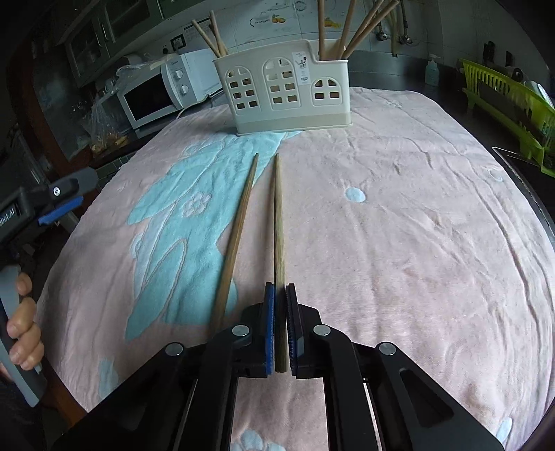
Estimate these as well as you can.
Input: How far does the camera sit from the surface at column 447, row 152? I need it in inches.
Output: 8
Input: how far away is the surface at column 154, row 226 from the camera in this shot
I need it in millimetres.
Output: 226
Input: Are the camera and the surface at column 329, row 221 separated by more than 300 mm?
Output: No
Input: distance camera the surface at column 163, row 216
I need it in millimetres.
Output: 234
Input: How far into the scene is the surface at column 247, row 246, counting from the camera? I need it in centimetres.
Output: 18
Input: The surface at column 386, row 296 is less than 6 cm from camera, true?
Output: No
